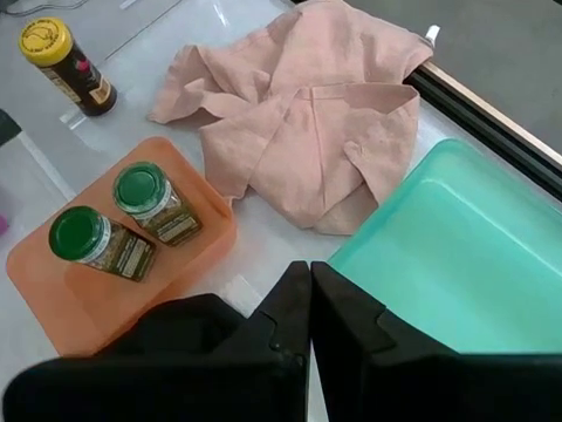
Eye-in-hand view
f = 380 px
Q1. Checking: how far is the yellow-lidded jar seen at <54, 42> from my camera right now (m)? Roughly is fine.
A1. 0.36 m

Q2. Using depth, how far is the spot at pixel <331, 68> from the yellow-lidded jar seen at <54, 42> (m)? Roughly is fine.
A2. 0.28 m

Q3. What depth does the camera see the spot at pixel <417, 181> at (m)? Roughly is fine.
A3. 0.35 m

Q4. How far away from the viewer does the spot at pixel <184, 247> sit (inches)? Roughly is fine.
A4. 15 in

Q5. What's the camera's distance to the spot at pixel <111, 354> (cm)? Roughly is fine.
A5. 31 cm

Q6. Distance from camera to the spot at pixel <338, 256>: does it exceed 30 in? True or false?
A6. false

